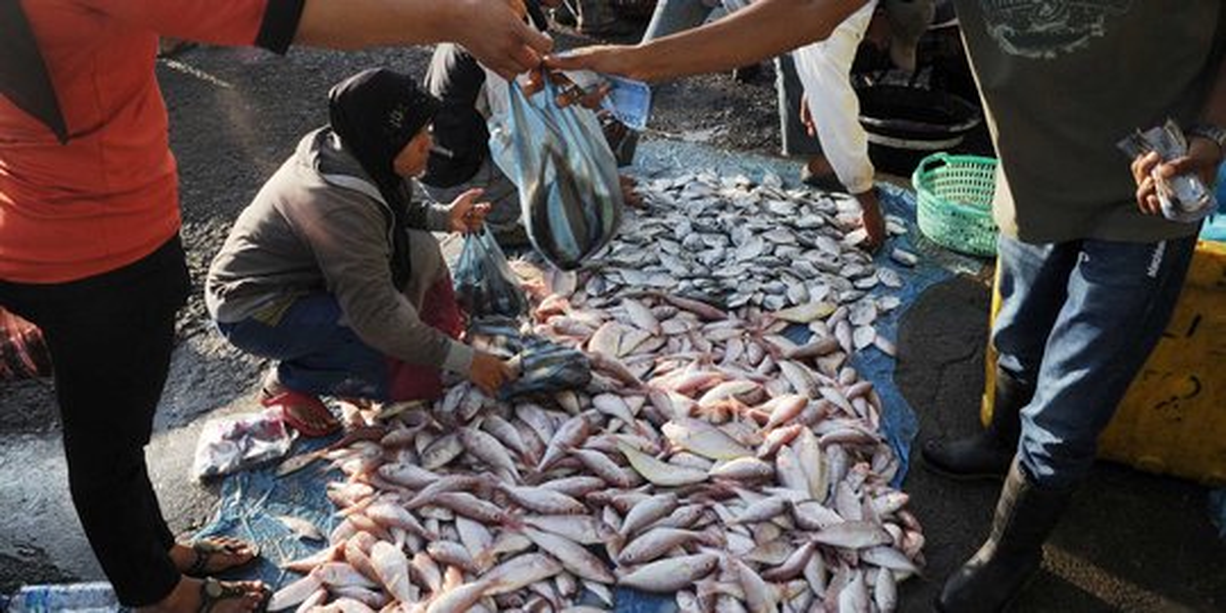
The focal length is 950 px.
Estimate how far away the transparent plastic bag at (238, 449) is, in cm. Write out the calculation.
Endpoints: (192, 463), (297, 435)
Physical span ≈ 38.1 cm
Span in the image = √((297 - 192)² + (463 - 435)²) = 109 px
Distance from the camera = focal length · physical span / span in the image = 950 · 38.1 / 109 = 332.1 cm
